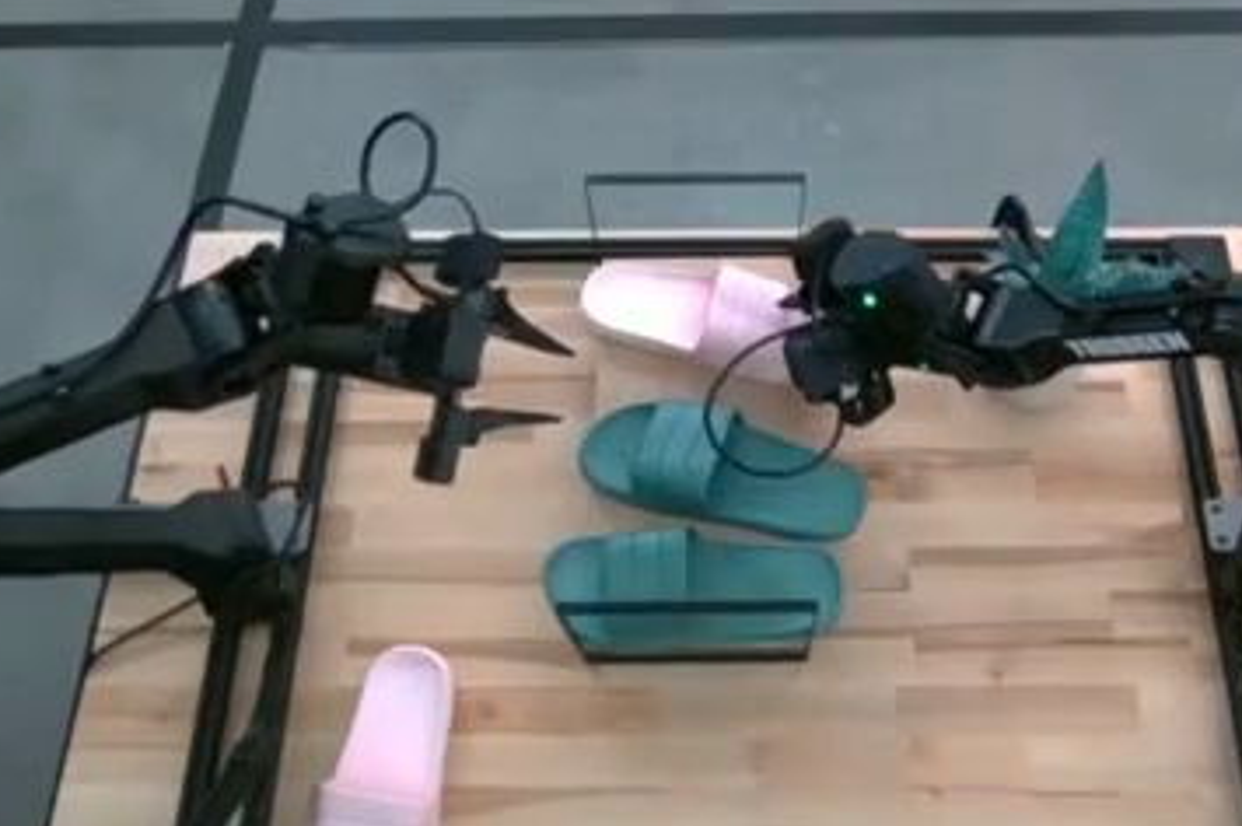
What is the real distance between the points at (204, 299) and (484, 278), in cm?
18.5
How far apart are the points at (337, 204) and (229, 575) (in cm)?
36.5
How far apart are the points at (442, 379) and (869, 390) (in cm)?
41.6
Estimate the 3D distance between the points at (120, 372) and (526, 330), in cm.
27.0
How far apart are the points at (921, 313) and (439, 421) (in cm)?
37.7
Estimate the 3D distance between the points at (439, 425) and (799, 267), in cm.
33.5
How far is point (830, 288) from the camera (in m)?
0.98
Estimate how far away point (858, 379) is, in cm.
101.6
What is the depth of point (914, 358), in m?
0.91
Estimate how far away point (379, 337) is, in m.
0.78
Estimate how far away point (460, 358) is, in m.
0.75
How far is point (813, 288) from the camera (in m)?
0.97
